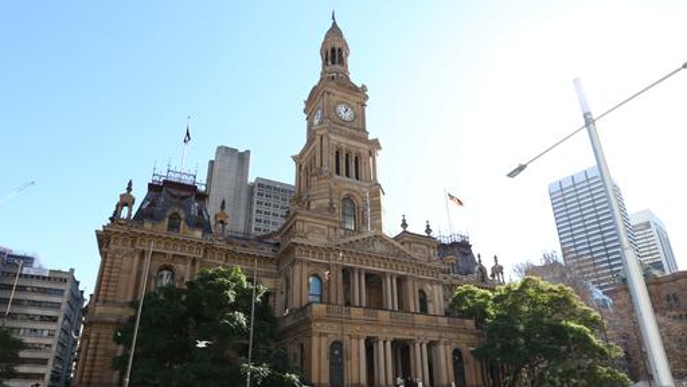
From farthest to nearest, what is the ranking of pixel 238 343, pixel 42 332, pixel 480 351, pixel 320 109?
pixel 42 332 > pixel 320 109 > pixel 480 351 > pixel 238 343

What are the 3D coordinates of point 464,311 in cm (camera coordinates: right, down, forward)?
(1085, 1060, 4086)

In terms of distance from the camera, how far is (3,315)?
223 ft

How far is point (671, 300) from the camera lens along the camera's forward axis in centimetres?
6546

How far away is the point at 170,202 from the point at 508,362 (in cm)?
3184

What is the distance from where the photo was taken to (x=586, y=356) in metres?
34.6

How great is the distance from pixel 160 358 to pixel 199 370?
14.6ft

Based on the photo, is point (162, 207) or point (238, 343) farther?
point (162, 207)

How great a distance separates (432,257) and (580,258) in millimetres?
28543

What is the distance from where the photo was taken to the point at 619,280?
249 feet

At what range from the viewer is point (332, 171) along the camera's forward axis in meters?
50.5

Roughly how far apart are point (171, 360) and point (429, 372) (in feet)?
69.1

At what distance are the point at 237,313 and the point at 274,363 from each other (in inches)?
148

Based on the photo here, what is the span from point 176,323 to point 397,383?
16.0 m

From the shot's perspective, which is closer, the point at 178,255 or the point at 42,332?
the point at 178,255

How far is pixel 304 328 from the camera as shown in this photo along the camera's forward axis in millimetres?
33868

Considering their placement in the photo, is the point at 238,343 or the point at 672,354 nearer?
the point at 238,343

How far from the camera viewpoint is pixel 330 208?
46640mm

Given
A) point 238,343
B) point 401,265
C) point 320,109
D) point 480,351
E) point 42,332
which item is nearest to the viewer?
point 238,343

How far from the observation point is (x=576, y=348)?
34477mm

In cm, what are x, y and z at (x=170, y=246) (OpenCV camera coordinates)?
(-1468, 451, 3799)

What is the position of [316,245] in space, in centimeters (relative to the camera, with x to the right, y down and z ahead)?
(-239, 458, 3984)

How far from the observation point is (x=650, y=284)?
66159 mm
